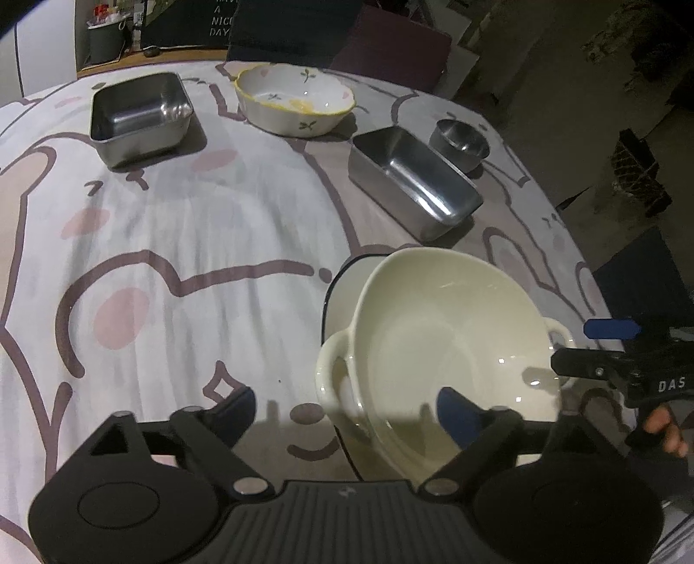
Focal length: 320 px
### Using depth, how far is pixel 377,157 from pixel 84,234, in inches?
About 12.1 in.

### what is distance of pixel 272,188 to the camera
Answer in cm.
About 28.0 cm.

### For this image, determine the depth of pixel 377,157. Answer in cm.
About 33.4 cm.

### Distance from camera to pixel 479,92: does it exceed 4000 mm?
No.

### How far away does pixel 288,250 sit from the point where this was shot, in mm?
About 256 mm.

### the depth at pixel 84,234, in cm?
About 19.7 cm.

